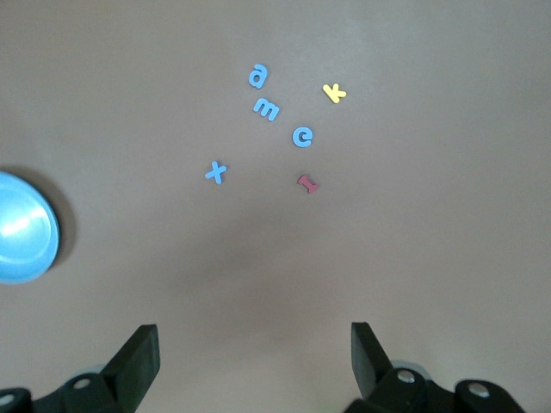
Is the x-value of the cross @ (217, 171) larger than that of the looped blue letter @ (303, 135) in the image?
no
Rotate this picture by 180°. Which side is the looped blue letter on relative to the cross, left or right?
left
